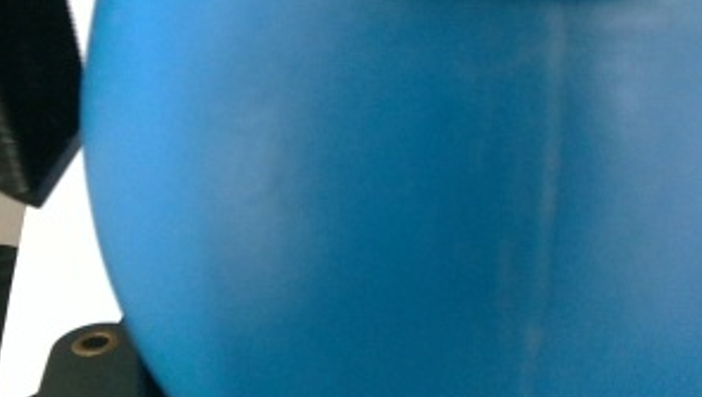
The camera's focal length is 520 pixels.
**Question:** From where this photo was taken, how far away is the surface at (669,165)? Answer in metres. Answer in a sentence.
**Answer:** The camera sees the surface at (669,165) at a depth of 0.050 m.

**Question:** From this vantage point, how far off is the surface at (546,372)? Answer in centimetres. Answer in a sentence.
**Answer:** From the viewpoint of this photo, the surface at (546,372) is 5.6 cm away.

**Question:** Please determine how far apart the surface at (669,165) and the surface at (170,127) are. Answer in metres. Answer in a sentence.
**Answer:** As the crow flies, the surface at (669,165) to the surface at (170,127) is 0.047 m.

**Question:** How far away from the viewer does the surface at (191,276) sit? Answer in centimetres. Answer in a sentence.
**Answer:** In camera coordinates, the surface at (191,276) has a depth of 5.5 cm.

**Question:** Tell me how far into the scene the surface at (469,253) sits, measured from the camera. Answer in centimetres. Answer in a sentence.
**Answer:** From the viewpoint of this photo, the surface at (469,253) is 5.1 cm away.

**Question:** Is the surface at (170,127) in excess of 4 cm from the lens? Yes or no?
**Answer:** yes

